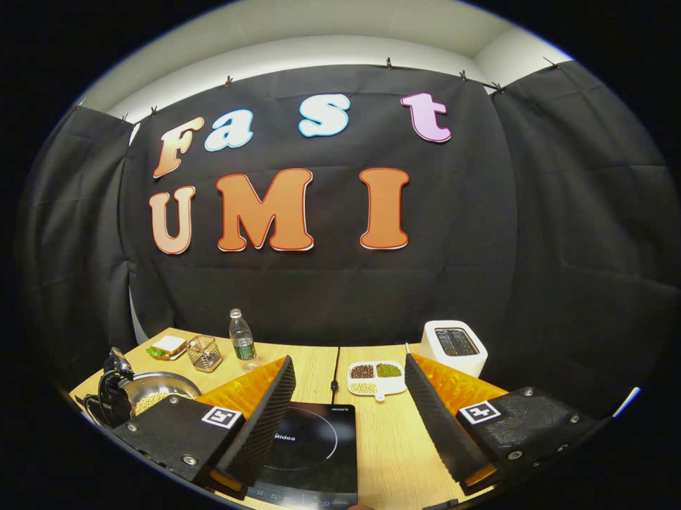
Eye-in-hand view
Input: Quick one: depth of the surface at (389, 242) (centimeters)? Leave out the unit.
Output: 74.2
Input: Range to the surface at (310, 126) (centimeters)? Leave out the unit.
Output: 70.0
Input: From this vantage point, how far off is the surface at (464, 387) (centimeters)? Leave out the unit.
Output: 8.5
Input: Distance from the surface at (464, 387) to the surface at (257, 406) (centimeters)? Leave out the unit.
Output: 10.4
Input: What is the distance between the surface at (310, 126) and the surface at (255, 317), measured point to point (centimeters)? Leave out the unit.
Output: 83.3
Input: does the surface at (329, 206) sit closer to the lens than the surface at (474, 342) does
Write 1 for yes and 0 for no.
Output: 0
